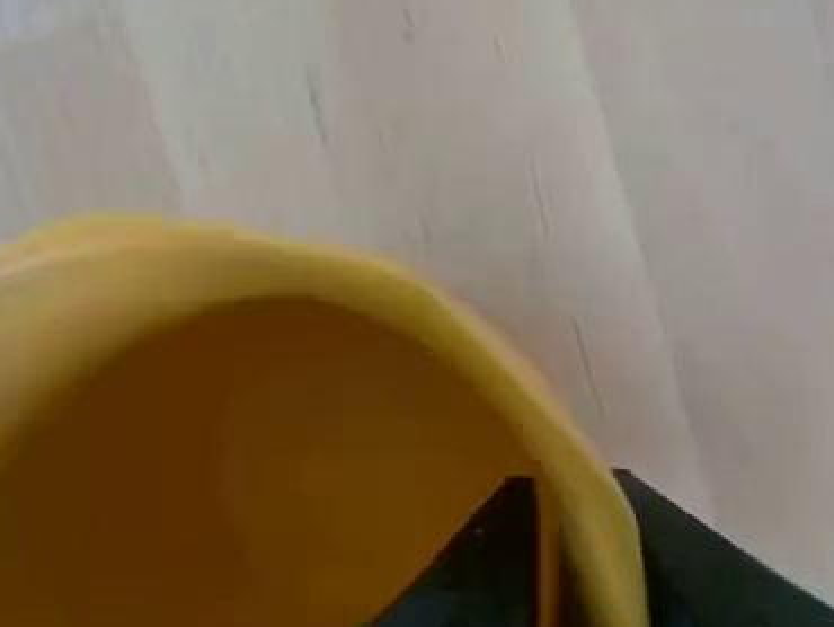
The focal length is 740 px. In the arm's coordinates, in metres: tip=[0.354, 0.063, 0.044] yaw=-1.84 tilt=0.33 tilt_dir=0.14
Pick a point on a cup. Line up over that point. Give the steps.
Cup: at (267, 488)
Spot straight below the gripper: (556, 521)
Offset right in the image ≈ -0.063 m
Offset up in the image ≈ -0.004 m
Image right, in the arm's axes = (cos(yaw), sin(yaw)) = (cos(-1.84), sin(-1.84)) = (-0.266, -0.964)
Image up, in the arm's axes = (-sin(yaw), cos(yaw)) = (0.964, -0.266)
Move = offset right · image right + offset up · image up = -0.063 · (-0.266, -0.964) + (-0.004) · (0.964, -0.266) = (0.013, 0.062) m
Goal = tip + move = (0.354, 0.063) + (0.013, 0.062) = (0.367, 0.125) m
Length of the move = √(0.013² + 0.062²) = 0.063 m
Lined up before moving (within 0.02 m)? 0.063 ≥ 0.02, so no
